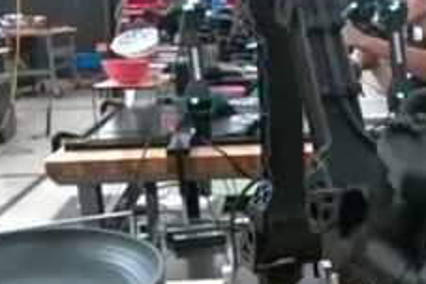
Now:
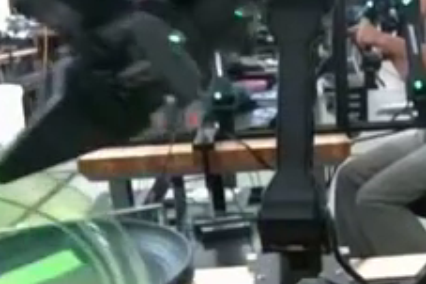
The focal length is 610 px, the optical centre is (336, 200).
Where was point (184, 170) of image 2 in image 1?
[158, 175]
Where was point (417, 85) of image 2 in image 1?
[399, 96]
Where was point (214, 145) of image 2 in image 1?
[190, 151]
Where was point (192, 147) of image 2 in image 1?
[166, 152]
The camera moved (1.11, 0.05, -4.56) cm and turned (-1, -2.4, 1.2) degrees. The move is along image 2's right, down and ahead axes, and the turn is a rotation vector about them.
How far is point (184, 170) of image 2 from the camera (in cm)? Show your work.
Match in image 1: (158, 175)
Lens distortion: small
Without the rotation = (158, 175) rotated by (1, 2.4, -1.2) degrees = (185, 168)
Parallax in y = 168 - 170 = -2 px, too small to triangulate
Depth by eye ≈ 170.6 cm
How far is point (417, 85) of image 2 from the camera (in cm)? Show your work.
Match in image 1: (399, 96)
Lens distortion: small
Without the rotation = (399, 96) rotated by (1, 2.4, -1.2) degrees = (423, 83)
Parallax in x = 423 - 417 = 6 px, too small to triangulate
Depth by eye ≈ 202.9 cm
